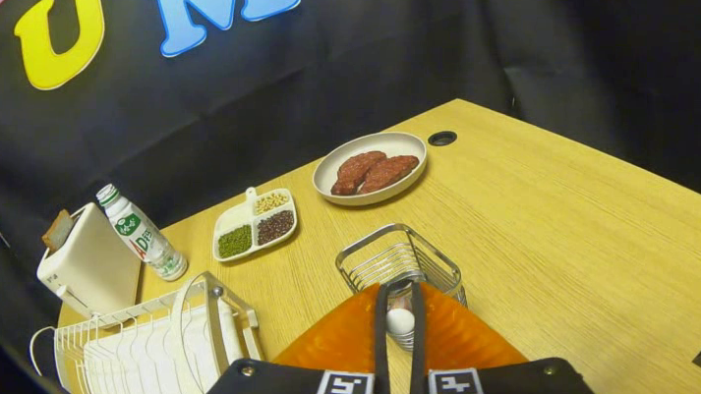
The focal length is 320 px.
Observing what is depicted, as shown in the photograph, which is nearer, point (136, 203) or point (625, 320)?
point (625, 320)

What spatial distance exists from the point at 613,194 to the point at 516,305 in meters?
0.207

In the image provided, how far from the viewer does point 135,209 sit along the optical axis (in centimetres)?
39.1

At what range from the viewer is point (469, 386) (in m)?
0.065

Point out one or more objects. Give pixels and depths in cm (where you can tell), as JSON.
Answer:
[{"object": "wire basket", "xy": [399, 257]}, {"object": "small bottle", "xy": [140, 232], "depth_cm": 38.9}, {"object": "white spoon", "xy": [401, 321]}, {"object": "pale wood-grain worktop", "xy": [602, 256], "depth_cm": 23.6}, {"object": "white dish rack", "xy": [144, 355]}, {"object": "small black grommet", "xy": [441, 139], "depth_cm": 55.3}]

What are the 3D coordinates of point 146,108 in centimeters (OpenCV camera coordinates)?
(-47.6, -20.6, 59.9)

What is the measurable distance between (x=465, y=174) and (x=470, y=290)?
221mm

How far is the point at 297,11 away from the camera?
63.3 centimetres

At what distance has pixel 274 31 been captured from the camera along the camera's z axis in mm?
639

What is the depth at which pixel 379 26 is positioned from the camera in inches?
27.84

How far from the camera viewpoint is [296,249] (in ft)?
1.397

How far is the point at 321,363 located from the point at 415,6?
35.41 inches

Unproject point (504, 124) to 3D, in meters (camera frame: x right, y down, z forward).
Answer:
(0.281, -0.150, 0.527)

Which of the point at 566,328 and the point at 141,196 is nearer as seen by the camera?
the point at 566,328

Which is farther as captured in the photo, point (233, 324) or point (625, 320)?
point (233, 324)

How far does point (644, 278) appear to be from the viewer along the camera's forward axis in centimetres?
19.2

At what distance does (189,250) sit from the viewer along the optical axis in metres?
0.514

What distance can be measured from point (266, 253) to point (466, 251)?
268 millimetres
